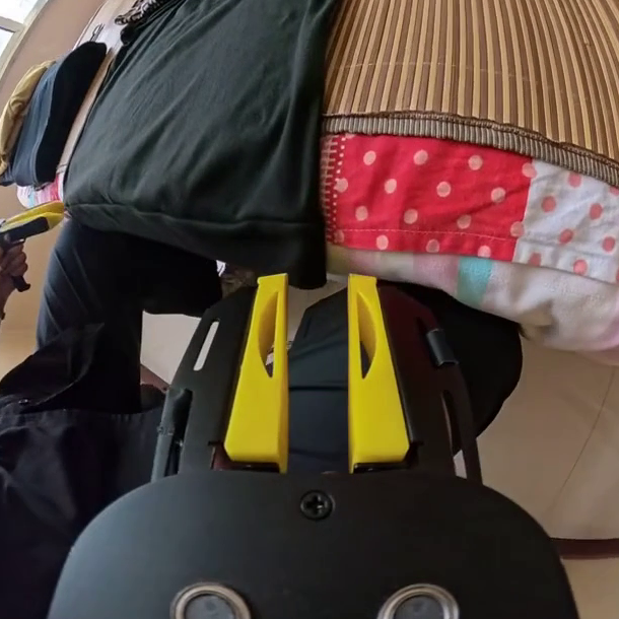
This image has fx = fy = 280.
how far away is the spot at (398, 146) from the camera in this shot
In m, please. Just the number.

0.147

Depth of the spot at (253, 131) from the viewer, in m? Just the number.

0.184

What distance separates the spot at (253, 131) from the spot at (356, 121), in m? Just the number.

0.080

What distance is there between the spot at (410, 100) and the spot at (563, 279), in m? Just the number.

0.142

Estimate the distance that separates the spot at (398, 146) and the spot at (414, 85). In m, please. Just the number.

0.045

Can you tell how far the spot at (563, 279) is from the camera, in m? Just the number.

0.125

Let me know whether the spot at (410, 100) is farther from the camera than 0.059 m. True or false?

True

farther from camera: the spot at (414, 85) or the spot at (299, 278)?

spot at (299, 278)

